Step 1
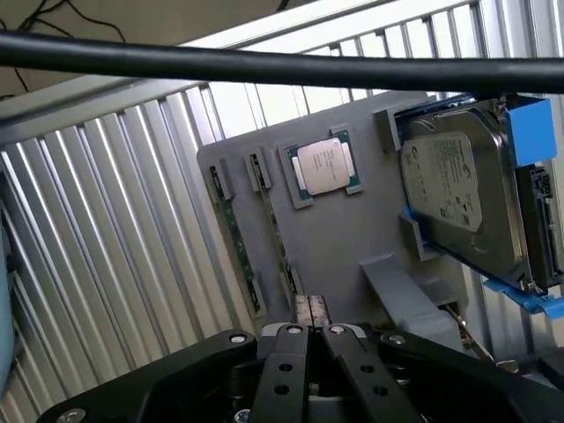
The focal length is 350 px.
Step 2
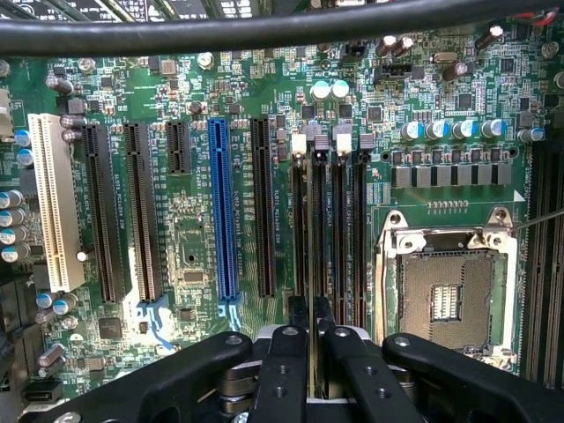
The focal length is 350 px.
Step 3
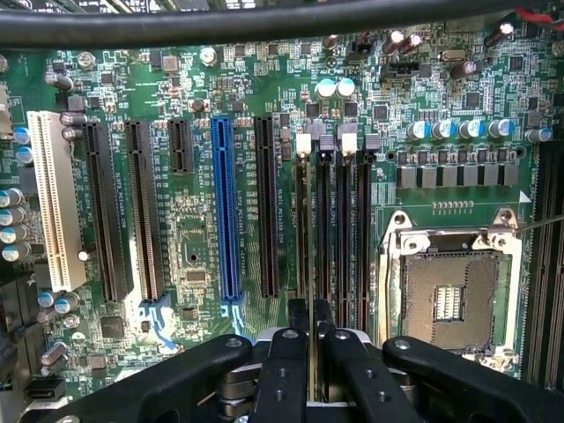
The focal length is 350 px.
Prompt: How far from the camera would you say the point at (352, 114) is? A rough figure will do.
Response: 171 millimeters.

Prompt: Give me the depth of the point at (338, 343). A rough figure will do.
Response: 107 millimeters.

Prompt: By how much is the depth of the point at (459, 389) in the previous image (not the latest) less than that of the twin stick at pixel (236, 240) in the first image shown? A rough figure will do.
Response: 222 millimeters.

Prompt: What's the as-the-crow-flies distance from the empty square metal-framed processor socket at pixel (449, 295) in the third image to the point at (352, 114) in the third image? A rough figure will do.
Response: 110 millimeters.

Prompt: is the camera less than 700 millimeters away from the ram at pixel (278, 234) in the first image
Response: Yes.

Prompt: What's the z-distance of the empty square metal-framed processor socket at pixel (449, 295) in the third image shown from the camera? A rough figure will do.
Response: 186 millimeters.

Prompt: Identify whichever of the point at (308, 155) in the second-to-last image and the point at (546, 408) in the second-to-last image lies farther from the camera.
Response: The point at (308, 155) in the second-to-last image.

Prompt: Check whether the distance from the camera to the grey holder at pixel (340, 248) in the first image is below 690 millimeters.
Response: Yes.

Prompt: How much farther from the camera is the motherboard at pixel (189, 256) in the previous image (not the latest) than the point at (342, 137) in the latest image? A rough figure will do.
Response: 27 millimeters.

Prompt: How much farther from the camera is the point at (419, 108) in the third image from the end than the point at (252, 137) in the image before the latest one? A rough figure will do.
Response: 74 millimeters.

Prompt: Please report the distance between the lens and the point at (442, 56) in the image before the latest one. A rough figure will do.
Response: 170 millimeters.

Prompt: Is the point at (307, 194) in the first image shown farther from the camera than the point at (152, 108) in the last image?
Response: Yes.

